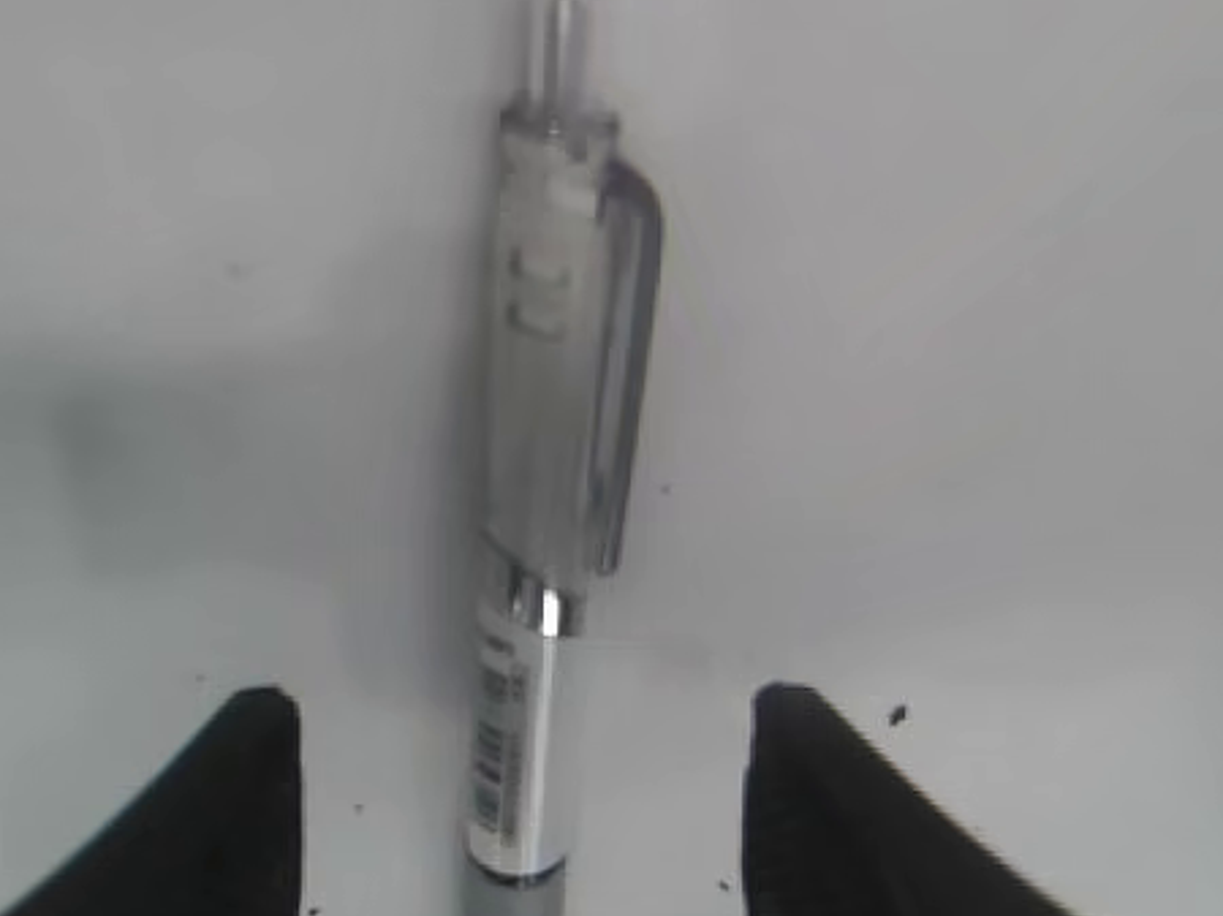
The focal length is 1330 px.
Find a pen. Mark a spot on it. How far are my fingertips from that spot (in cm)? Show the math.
Where the fingertips would meet: pixel (526, 786), depth ≈ 12.0 cm
Pen: pixel (574, 259), depth ≈ 11.8 cm
Forward = object depth - fingertip depth = 11.8 - 12.0 = -0.2 cm
Right of the fingertips ≈ 0.4 cm
Down from the fingertips ≈ -4.7 cm
Total distance = √(forward² + right² + down²) = √((-0.2)² + 0.4² + (-4.7)²) = 4.7 cm
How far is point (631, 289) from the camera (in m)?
0.122
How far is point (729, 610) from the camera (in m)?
0.146
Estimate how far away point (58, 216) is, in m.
0.123
